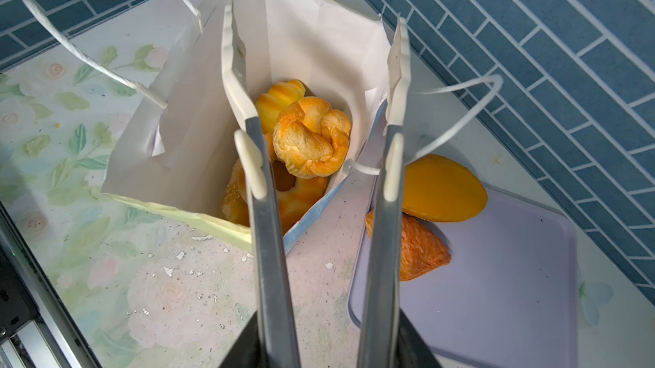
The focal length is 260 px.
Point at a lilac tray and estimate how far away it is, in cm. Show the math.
Position in the image: (490, 310)
Edge pixels: (477, 366), (530, 203)
Span in the image = √((530 − 477)² + (366 − 203)²) = 171 px
Physical span ≈ 28.0 cm
Distance = focal length × physical span ÷ span in the image = 260 × 28.0 ÷ 171 = 42.6 cm
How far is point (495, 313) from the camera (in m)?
0.43
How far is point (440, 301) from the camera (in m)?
0.42
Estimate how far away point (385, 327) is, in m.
0.07
